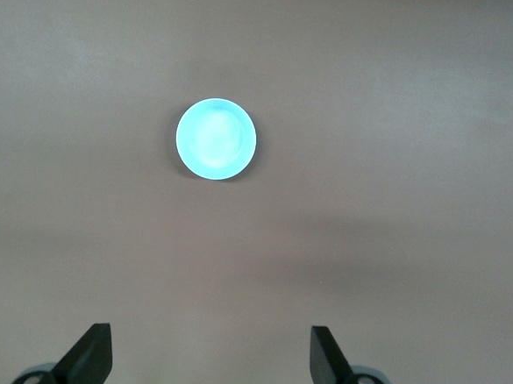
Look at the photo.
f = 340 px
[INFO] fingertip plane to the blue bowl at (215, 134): 0.400 m
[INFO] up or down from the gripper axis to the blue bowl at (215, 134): up
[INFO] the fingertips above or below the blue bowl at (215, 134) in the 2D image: below
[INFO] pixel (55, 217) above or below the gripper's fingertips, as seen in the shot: above
